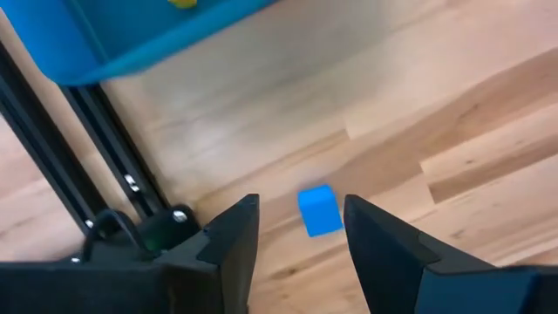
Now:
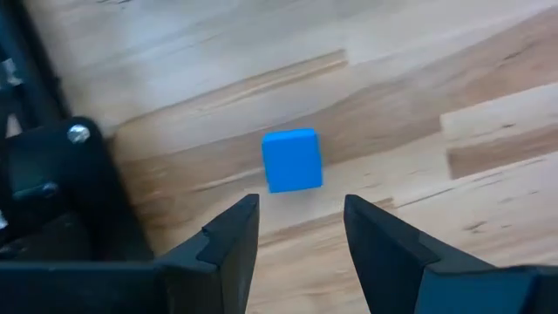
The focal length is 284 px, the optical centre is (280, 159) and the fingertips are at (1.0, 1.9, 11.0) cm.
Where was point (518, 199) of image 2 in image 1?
[484, 211]
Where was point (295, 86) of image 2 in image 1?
[315, 157]
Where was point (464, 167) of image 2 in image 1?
[441, 194]
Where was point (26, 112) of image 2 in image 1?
[144, 208]
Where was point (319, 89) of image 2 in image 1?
[332, 157]
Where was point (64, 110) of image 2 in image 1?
[162, 199]
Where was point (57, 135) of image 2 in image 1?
[164, 218]
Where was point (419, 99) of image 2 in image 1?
[402, 154]
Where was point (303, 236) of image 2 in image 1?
[331, 258]
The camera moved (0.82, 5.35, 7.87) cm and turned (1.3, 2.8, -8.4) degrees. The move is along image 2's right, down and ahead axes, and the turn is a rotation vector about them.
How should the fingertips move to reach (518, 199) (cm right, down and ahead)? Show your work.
In image 1: (484, 211)
Lens distortion: small
With the camera's turn undone = (484, 211) rotated by (-1.3, -2.8, 8.4) degrees = (455, 243)
Shift in x = 455 - 518 = -63 px
Pixels from centre = 455 - 280 = 175 px
Depth = (focal length * move right - pixels from centre * move ahead) / shift = (284 * 0.82 - 175 * 7.87) / (-63) = (232.88 - 1377.25) / (-63) = -1144.37 / (-63) = 18.2 cm
Right of the camera: about 15.5 cm
Down from the camera: about 2.6 cm
Offset = (right, down, depth) - fingertips = (15.5, 2.6, 18.2) - (1.0, 1.9, 11.0) = (14.5, 0.7, 7.2) cm
If I closed now, would that point be between the fingertips? no
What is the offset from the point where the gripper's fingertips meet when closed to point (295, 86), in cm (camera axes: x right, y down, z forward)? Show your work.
In image 1: (315, 157)
Lens distortion: small
With the camera's turn undone = (315, 157) rotated by (-1.3, -2.8, 8.4) degrees = (300, 168)
Shift in y = 168 - 86 = 82 px
Pixels from centre = 168 - 159 = 9 px
Depth = (focal length * move down - pixels from centre * move ahead) / shift = (284 * 5.35 - 9 * 7.87) / 82 = (1519.4 - 70.83) / 82 = 1448.57 / 82 = 17.7 cm
Right of the camera = (x - centre x) * depth / focal length = (295 - 280) * 17.7 / 284 = 0.9 cm
Down from the camera = (y - centre y) * depth / focal length = (86 - 159) * 17.7 / 284 = -4.5 cm
Offset = (right, down, depth) - fingertips = (0.9, -4.5, 17.7) - (1.0, 1.9, 11.0) = (-0.1, -6.4, 6.7) cm
If I closed now, would that point be between the fingertips? no
